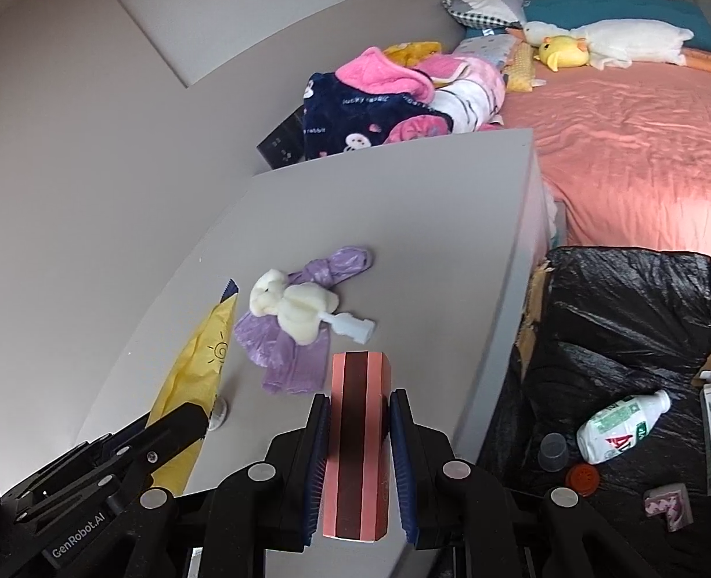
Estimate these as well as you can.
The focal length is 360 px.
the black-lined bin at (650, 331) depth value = 31 centimeters.
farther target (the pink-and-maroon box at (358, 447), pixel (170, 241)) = Pixel (170, 241).
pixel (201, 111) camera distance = 53 centimeters.
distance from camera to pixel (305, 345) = 27 centimeters.
